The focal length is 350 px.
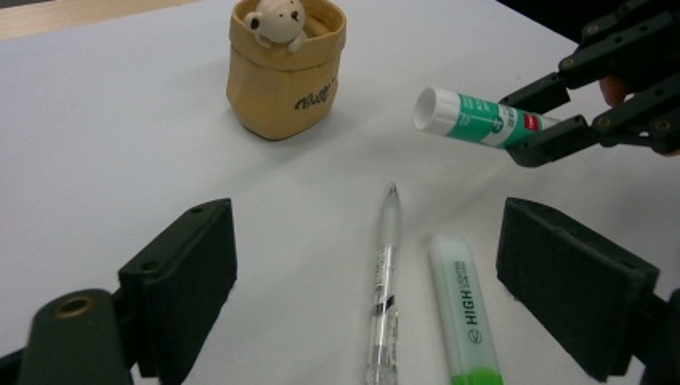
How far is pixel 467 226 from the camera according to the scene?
0.241 meters

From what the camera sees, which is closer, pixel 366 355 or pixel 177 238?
pixel 177 238

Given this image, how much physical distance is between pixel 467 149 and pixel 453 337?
165mm

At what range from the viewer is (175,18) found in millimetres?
345

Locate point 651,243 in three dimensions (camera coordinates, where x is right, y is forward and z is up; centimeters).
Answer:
(23.5, 26.0, -3.8)

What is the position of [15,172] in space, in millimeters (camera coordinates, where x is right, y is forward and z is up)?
(-197, 210, 12)

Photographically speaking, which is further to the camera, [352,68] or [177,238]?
[352,68]

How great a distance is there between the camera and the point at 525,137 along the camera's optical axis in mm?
199

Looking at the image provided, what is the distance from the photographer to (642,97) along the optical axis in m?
0.165

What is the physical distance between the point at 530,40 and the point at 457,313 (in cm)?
41.0

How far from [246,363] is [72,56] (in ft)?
0.939

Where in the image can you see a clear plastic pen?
(384, 281)

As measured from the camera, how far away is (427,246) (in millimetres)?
226

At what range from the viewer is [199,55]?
31.3cm

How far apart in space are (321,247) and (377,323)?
0.056m

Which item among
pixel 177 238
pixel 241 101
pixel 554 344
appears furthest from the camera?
pixel 241 101

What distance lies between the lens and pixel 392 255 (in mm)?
207

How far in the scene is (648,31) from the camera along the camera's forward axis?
176 mm
